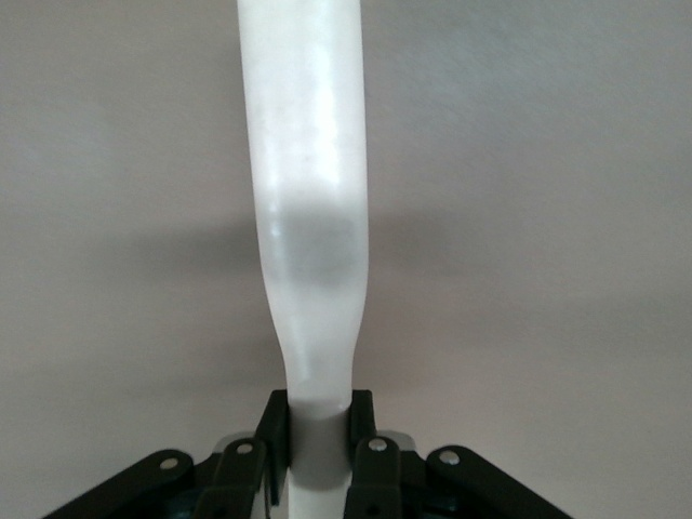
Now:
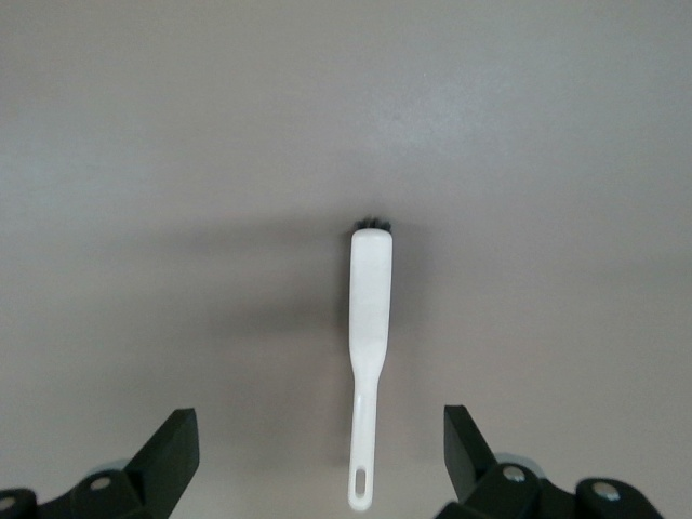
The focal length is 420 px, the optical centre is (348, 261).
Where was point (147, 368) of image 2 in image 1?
[39, 347]
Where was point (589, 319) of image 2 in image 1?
out of view
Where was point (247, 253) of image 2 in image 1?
[197, 116]
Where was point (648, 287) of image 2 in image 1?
out of view
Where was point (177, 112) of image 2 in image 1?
out of view
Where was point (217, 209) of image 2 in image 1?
[135, 26]
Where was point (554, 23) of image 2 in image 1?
out of view
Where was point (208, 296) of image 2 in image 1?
[132, 208]
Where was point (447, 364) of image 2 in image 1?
[587, 322]
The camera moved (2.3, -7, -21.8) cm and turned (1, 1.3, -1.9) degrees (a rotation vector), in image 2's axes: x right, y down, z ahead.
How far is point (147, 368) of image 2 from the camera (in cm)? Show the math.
Match in image 1: (39, 347)
Lens distortion: small
Without the rotation = (39, 347) rotated by (-1, -1.3, 1.9) degrees = (20, 346)
Parallax in x = 20 − 147 = -127 px
Pixels from centre = 20 − 348 = -328 px
Depth = (focal length × move right − pixels from centre × move ahead) / parallax = (420 × 2.3 − (-328) × (-21.8)) / (-127) = (966 − 7150.4) / (-127) = -6184.4 / (-127) = 48.7 cm
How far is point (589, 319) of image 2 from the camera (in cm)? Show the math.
Match in image 1: out of view, so can't triangulate
Estimated depth ≈ 43.9 cm
